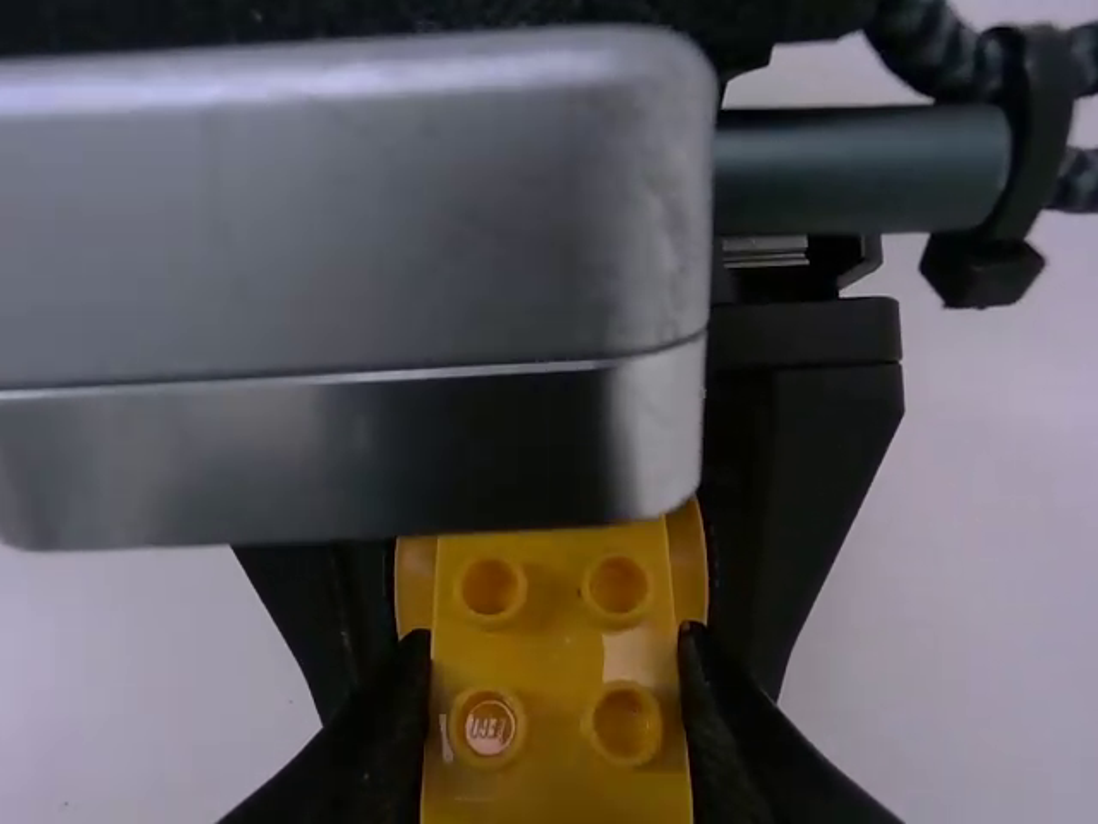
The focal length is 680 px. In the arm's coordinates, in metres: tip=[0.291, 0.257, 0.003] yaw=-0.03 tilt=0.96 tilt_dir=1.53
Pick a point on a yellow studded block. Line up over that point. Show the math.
Yellow studded block: pixel (560, 668)
Going straight down, the gripper lands at: (555, 666)
Gap right in the image ≈ 0.001 m
Gap up in the image ≈ -0.002 m
Image right, in the arm's axes = (cos(yaw), sin(yaw)) = (cos(-0.03), sin(-0.03)) = (1.000, -0.030)
Image up, in the arm's axes = (-sin(yaw), cos(yaw)) = (0.030, 1.000)
Move = gap right * image right + gap up * image up = 0.001 * (1.000, -0.030) + (-0.002) * (0.030, 1.000) = (0.001, -0.002) m
Goal = tip + move = (0.291, 0.257) + (0.001, -0.002) = (0.292, 0.255) m
Distance to move = sqrt(0.001^2 + (-0.002)^2) = 0.002 m
Already lined up (within 0.02 m)? 0.002 < 0.02, so yes
